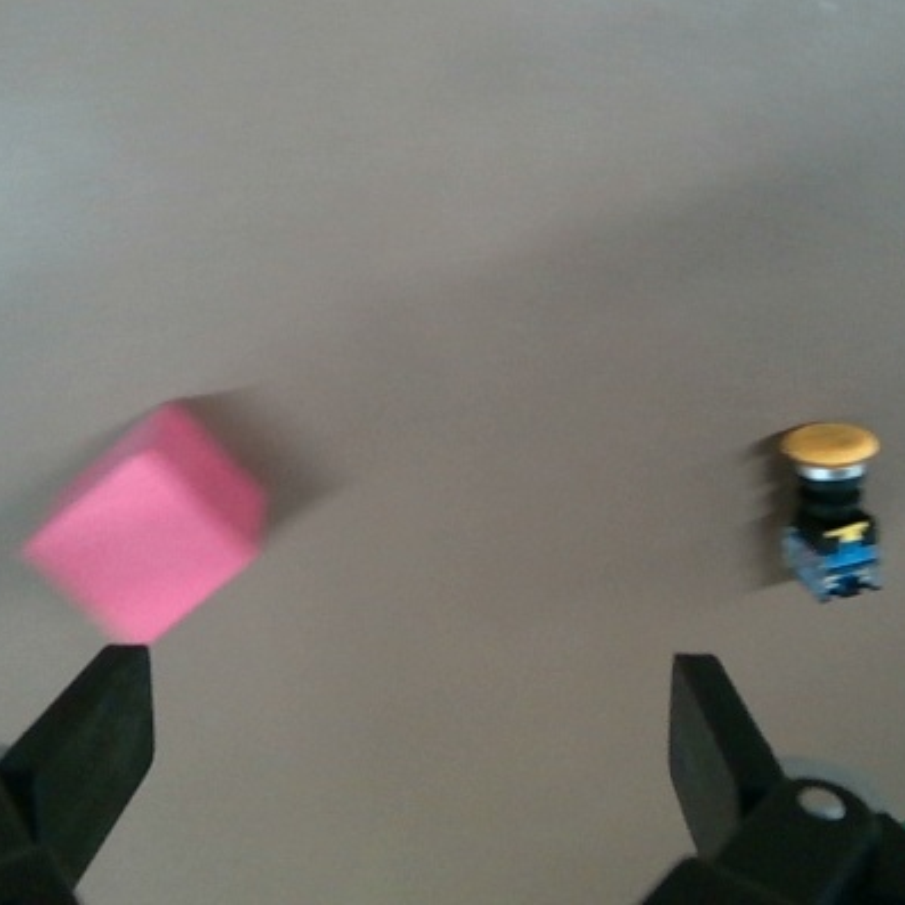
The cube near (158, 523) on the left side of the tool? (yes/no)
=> yes
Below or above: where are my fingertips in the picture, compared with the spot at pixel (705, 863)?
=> The fingertips appear above the spot at pixel (705, 863) in the picture.
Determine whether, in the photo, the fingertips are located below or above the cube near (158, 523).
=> In the photo, the fingertips are below the cube near (158, 523).
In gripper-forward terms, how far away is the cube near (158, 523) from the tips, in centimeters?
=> 15.8 cm or so.
